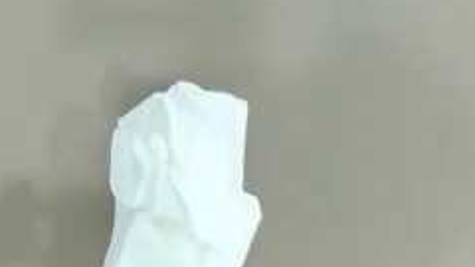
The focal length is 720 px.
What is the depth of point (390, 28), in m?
0.209
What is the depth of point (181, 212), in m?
0.195
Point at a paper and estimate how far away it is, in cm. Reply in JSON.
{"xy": [185, 220], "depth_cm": 19.5}
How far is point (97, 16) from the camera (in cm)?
21.2
